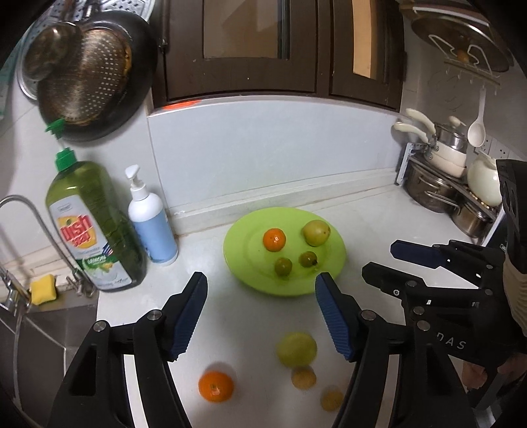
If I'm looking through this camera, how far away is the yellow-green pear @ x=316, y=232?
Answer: About 34.8 cm.
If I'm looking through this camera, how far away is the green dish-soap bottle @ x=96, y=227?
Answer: About 20.5 cm.
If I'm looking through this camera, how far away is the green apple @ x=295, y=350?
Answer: About 19.3 cm.
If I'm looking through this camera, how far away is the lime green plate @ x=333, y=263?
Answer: About 32.7 cm.
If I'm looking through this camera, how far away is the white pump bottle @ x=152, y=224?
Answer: About 27.7 cm.
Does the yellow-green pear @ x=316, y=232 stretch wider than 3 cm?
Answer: Yes.
